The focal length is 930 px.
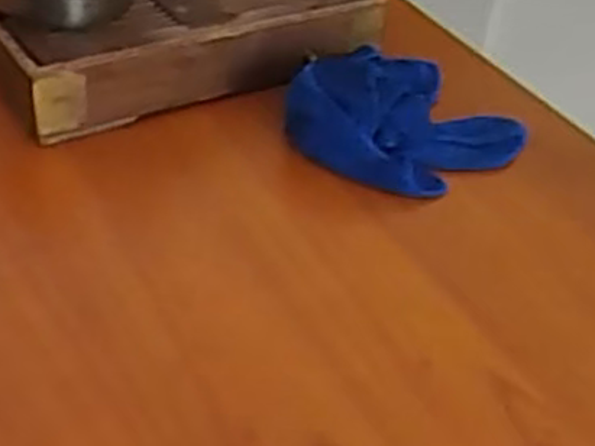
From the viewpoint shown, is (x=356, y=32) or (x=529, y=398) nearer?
(x=529, y=398)

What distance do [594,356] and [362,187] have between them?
22.3 centimetres

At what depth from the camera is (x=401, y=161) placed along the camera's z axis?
70.3 centimetres

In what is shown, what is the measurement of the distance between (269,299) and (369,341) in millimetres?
72

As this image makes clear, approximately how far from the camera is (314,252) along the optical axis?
0.643m

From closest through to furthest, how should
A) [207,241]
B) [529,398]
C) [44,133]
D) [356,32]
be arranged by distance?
1. [529,398]
2. [207,241]
3. [44,133]
4. [356,32]

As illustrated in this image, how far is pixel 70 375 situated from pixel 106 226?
0.138 meters

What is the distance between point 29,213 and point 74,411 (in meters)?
0.189

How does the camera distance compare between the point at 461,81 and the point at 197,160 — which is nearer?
the point at 197,160

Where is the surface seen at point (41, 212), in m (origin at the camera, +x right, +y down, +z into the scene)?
(-0.185, -0.008, 0.683)

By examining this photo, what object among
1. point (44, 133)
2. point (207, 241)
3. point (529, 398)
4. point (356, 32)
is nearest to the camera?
point (529, 398)

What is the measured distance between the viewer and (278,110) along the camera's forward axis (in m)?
0.783

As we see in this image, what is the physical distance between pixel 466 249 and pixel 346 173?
0.393 feet

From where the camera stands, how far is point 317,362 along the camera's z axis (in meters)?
0.571

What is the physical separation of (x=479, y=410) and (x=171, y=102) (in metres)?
0.366

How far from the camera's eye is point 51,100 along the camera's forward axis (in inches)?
28.01

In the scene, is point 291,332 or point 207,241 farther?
point 207,241

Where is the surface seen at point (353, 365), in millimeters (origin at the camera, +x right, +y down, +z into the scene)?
(35, 87, 570)

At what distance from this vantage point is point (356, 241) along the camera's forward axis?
2.160 ft

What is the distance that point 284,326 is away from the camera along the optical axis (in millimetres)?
590

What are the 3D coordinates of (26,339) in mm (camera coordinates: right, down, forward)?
(-166, 71, 580)

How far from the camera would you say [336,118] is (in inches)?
27.52

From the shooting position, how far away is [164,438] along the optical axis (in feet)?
1.768
